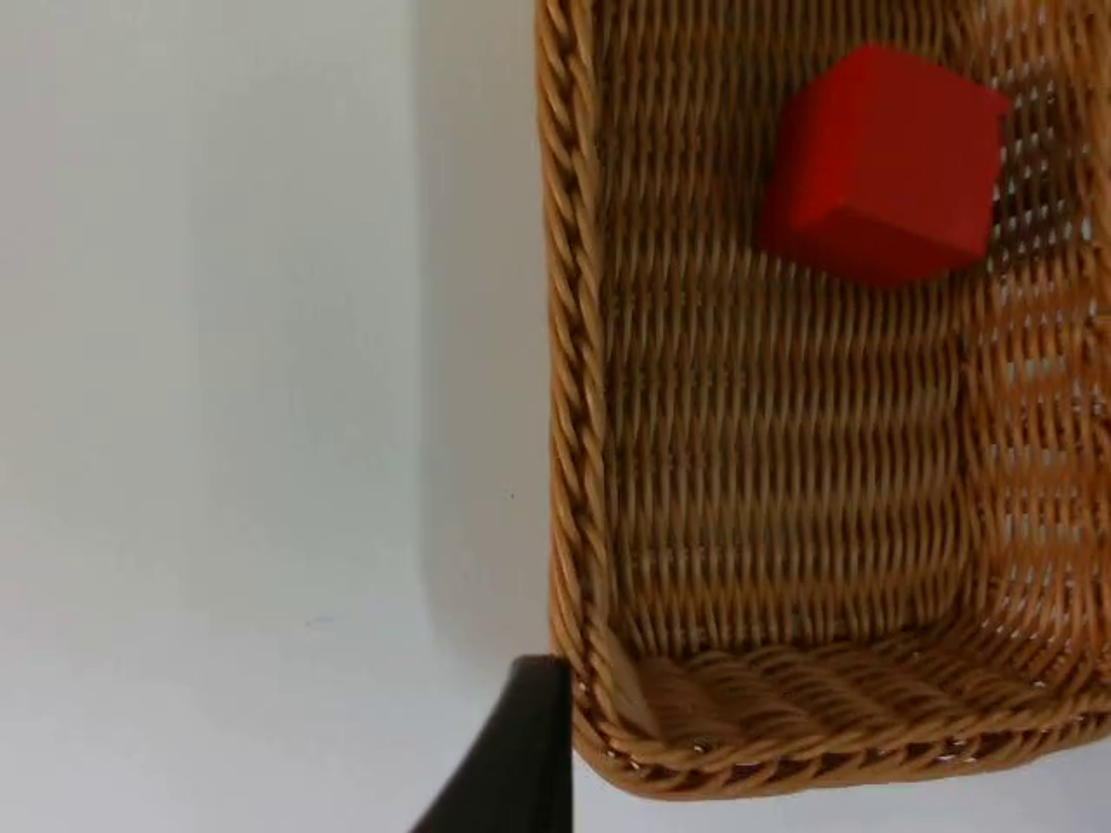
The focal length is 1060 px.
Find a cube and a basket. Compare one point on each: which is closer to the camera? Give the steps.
Cube: pixel (877, 200), depth ≈ 30.0 cm
Basket: pixel (830, 490), depth ≈ 35.0 cm
Depths: 30.0 < 35.0
Closer to the camera: cube
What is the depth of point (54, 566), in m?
0.301
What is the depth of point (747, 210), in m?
0.347
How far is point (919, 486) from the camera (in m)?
0.358
